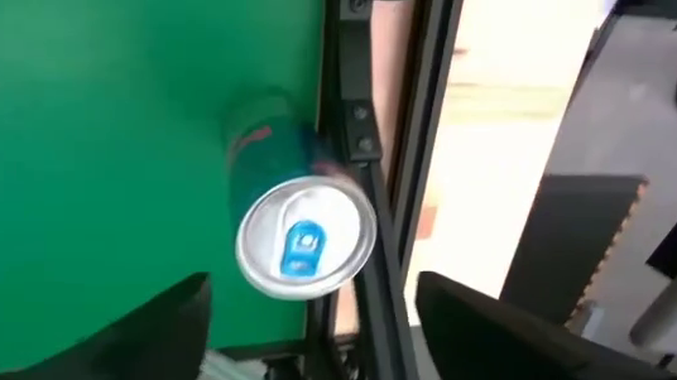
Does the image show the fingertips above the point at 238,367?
yes
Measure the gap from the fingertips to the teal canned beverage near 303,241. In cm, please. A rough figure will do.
4 cm
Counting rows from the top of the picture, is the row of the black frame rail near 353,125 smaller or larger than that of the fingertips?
smaller
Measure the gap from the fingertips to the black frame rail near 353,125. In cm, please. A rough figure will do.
13 cm
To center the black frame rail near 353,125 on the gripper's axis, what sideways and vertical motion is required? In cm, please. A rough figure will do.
right by 2 cm / up by 3 cm
